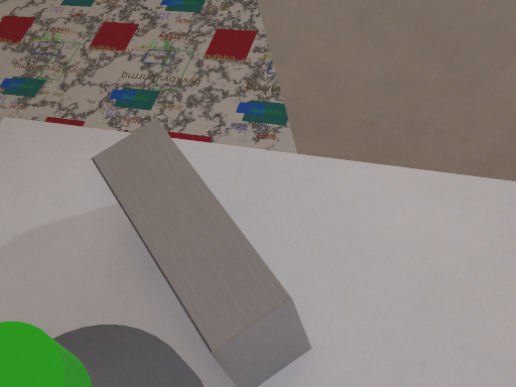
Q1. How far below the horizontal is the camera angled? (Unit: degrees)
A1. 54

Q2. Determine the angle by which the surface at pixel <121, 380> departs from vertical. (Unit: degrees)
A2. 34

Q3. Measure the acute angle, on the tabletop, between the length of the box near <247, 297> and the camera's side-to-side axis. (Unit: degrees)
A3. 58

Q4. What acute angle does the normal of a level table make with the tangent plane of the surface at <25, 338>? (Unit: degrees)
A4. 90

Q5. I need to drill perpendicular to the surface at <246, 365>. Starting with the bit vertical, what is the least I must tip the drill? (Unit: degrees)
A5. 90

